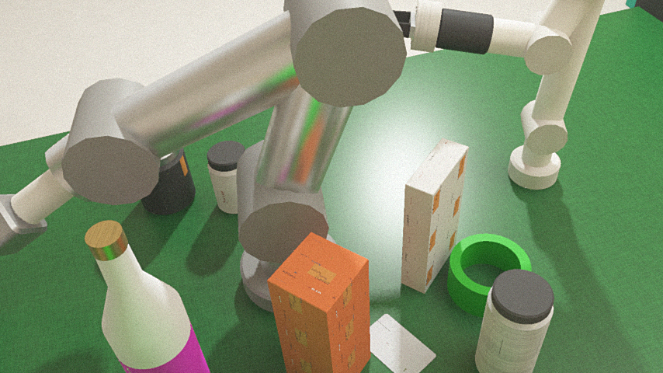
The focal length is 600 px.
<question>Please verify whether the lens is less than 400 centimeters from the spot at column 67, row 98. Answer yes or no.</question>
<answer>Yes.</answer>
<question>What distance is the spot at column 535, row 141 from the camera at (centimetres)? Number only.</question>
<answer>86.0</answer>
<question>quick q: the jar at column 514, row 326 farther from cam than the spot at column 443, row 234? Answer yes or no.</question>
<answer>No.</answer>
